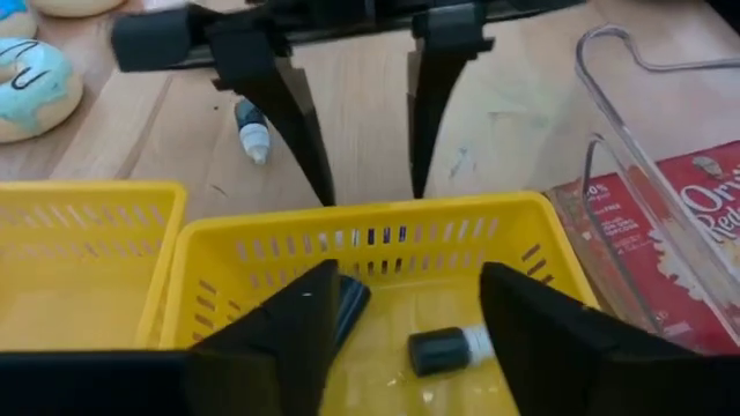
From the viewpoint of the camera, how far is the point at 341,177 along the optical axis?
23.4cm

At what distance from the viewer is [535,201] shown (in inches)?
6.17

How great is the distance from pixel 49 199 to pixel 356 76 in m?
0.206

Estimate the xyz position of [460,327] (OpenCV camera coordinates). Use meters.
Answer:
(0.042, 0.056, 0.178)

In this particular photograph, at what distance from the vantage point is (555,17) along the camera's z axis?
0.345 m

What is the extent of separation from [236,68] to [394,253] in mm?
102

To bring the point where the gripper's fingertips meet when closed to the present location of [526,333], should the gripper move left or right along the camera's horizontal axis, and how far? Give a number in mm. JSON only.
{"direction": "right", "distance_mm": 22}

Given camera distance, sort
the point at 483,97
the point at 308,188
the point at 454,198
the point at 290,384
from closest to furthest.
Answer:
the point at 290,384
the point at 454,198
the point at 308,188
the point at 483,97

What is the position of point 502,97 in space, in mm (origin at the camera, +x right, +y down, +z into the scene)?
(98, -85, 280)

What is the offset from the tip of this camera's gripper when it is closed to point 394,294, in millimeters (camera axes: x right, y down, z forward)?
(1, 24, 81)

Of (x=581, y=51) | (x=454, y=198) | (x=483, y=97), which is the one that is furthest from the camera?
(x=581, y=51)

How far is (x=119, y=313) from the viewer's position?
0.590ft

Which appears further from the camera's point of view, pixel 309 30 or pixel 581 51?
pixel 581 51

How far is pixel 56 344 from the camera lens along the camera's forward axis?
17.1cm

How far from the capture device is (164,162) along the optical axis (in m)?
0.235

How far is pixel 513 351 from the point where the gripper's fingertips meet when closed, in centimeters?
3.5

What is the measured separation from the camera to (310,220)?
151mm

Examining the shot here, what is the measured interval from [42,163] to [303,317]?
0.837 ft

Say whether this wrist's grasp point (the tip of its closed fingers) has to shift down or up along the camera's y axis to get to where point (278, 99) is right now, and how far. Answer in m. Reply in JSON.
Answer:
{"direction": "up", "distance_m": 0.063}

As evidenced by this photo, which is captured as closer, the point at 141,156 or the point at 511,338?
the point at 511,338

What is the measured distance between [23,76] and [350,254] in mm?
239

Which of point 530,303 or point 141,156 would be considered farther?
point 141,156

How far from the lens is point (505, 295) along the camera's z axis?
8.8cm

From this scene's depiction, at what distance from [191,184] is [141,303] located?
0.248 feet

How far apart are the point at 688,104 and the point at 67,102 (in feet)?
1.459

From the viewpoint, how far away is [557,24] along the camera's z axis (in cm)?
33.9

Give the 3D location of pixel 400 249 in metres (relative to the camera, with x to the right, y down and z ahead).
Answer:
(0.013, 0.017, 0.173)
